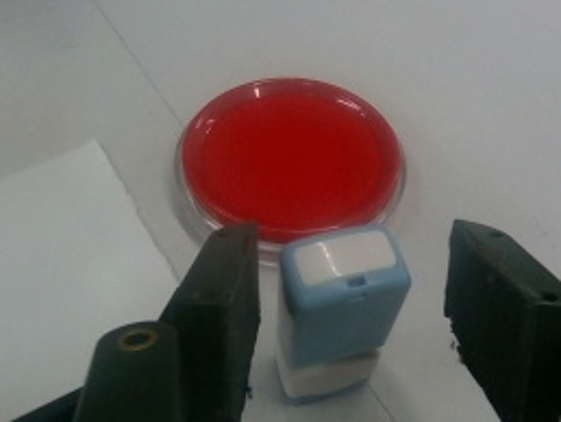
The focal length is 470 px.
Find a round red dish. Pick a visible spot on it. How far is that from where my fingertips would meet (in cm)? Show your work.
Where the fingertips would meet: at (349, 259), depth ≈ 11.2 cm
Round red dish: at (292, 155), depth ≈ 16.6 cm
Forward = object depth - fingertip depth = 16.6 - 11.2 = 5.4 cm
Right of the fingertips ≈ -1.6 cm
Down from the fingertips ≈ -3.3 cm
Total distance = √(forward² + right² + down²) = √(5.4² + (-1.6)² + (-3.3)²) = 6.5 cm
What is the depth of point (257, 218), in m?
0.149
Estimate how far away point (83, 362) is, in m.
0.132
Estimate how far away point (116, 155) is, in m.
0.177
